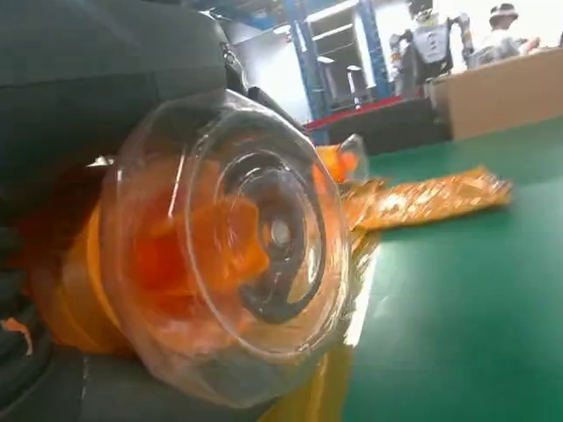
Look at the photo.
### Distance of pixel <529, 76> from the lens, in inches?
24.9 in.

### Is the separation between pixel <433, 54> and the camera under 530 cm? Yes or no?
Yes.

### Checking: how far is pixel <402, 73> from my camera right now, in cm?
295.3 cm.

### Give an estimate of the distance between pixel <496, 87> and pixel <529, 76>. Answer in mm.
52 mm.

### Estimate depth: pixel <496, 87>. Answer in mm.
653 mm.

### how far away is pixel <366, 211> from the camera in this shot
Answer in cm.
35.3 cm.

